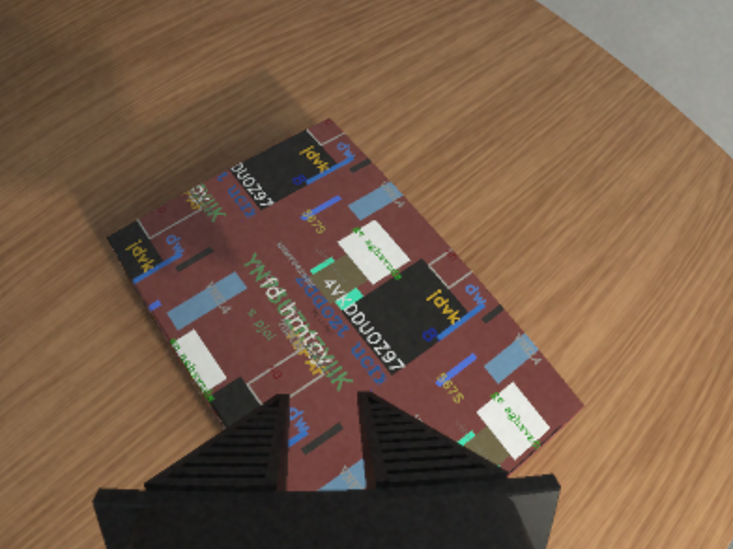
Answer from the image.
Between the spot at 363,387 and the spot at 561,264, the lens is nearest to the spot at 363,387.
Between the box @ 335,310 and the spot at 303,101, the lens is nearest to the box @ 335,310.
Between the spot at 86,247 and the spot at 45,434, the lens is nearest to the spot at 45,434.
